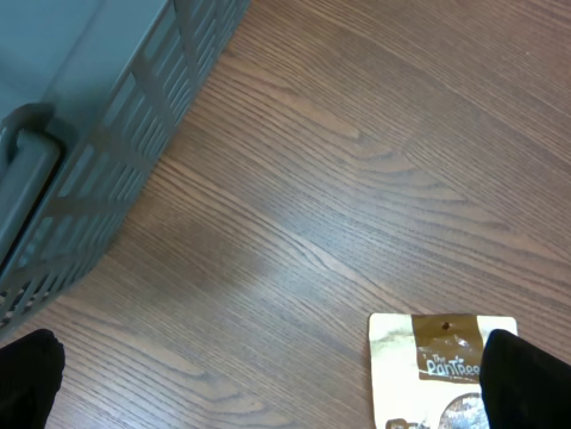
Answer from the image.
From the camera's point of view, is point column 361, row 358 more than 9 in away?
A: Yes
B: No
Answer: A: Yes
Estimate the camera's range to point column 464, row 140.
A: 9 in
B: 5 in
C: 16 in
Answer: C: 16 in
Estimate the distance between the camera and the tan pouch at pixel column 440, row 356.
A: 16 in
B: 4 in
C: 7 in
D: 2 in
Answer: A: 16 in
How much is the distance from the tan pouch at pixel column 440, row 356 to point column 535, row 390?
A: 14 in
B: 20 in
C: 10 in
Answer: A: 14 in
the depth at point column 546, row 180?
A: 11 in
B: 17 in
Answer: B: 17 in
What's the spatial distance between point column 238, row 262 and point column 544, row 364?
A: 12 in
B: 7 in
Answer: A: 12 in
